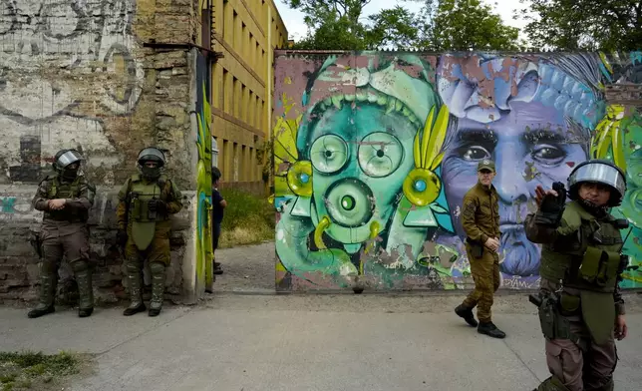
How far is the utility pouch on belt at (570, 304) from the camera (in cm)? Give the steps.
Edges: (565, 292), (565, 314)
Physical span ≈ 14.0 cm
Apparent span = 314 - 292 = 22 px
Focal length ≈ 550 px
Depth = focal length × physical span / apparent span = 550 × 14.0 / 22 = 350.0 cm
